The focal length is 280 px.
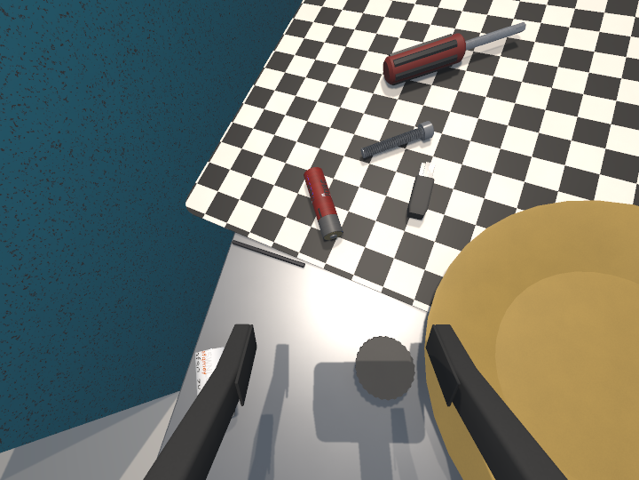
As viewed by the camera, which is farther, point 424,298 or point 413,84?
point 413,84

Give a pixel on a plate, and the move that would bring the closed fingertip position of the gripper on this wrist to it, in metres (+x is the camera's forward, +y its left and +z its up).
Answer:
(550, 334), offset (0.067, -0.155, -0.022)

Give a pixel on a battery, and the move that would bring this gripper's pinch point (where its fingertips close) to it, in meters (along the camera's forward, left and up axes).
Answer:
(323,204), offset (0.106, 0.007, 0.077)

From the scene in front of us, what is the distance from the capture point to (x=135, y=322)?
2.053 ft

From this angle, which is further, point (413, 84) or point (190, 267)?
point (190, 267)

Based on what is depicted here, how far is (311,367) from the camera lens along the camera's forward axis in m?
0.225

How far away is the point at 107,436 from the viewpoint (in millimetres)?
846

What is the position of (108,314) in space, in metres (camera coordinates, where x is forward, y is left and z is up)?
(0.557, 0.415, -0.146)

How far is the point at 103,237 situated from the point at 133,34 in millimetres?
363

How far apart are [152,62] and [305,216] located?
0.522 meters

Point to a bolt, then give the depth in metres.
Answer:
(400, 140), 0.259 metres

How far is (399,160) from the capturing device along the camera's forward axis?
265 millimetres

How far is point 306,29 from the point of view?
33.1 centimetres

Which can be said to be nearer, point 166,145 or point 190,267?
point 166,145

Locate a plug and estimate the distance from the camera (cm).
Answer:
[422, 192], 23.7 cm

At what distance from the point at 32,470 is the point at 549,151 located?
56.80 inches

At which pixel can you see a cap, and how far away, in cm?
(384, 368), 20.5 cm

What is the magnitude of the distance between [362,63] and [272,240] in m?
0.215

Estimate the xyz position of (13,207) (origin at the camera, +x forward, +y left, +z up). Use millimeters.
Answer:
(382, 414, 44)

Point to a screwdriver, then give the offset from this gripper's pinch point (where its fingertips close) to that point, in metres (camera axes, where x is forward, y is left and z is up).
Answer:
(437, 54), offset (0.131, -0.101, 0.221)

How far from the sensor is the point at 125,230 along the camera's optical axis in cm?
55.6

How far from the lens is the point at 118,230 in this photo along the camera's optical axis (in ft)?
1.775

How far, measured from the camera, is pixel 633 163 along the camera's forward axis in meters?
0.234
